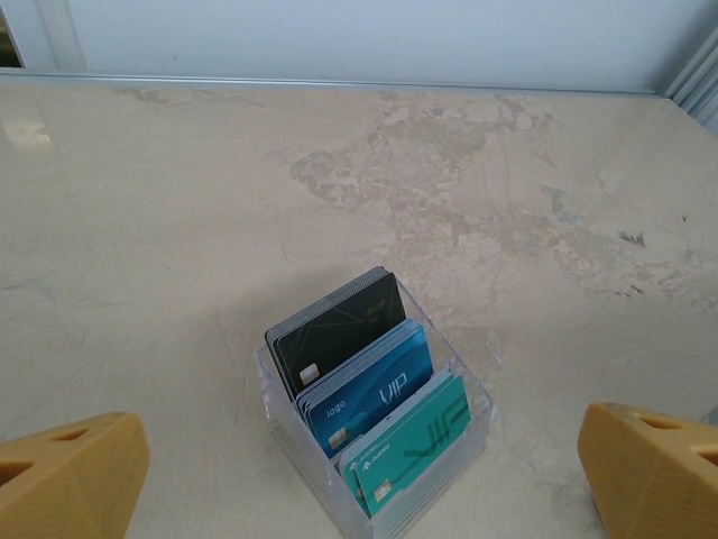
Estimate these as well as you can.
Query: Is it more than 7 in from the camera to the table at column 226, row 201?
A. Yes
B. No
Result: A.
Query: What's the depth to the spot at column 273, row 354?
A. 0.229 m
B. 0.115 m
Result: A.
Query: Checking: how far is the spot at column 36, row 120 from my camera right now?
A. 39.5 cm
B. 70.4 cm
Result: A.
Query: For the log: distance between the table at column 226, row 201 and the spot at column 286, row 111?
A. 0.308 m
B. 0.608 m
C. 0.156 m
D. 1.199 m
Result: C.
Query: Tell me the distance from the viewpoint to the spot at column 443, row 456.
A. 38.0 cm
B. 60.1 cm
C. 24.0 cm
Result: C.
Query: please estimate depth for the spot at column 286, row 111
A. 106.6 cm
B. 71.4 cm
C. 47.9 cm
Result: C.
